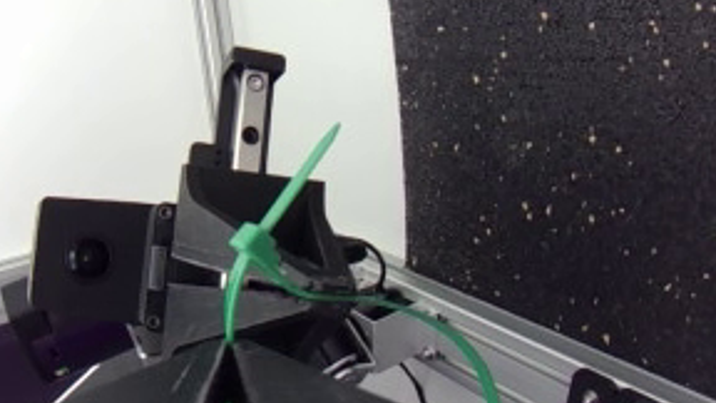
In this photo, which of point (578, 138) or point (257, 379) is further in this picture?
point (578, 138)

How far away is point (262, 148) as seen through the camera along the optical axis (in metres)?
0.200

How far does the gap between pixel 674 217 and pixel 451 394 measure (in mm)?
311

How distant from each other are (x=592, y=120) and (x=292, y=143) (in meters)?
0.434

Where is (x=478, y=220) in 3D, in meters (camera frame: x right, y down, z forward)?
(0.104, 0.016, 0.479)

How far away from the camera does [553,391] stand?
42.1cm

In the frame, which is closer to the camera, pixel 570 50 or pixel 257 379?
pixel 257 379

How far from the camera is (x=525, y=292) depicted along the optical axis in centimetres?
45.4

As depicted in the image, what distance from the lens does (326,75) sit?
2.046 ft

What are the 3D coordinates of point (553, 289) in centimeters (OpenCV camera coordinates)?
(15.8, 6.8, 42.9)

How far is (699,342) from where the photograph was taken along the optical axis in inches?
12.96

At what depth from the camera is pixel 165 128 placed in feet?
2.553

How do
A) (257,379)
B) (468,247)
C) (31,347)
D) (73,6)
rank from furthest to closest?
(73,6) → (468,247) → (31,347) → (257,379)

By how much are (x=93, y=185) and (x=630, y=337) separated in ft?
2.234

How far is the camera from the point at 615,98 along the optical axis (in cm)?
34.9

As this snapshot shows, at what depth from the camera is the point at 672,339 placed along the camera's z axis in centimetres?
34.7

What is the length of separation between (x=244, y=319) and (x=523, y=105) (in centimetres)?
33.7

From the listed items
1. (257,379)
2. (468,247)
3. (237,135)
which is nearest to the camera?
(257,379)

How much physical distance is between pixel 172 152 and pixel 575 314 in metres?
0.604

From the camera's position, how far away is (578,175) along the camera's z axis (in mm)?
390

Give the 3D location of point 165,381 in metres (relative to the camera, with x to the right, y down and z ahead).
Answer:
(-0.026, 0.025, 0.073)

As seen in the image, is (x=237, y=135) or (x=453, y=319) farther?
(x=453, y=319)

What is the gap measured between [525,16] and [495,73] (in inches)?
2.14
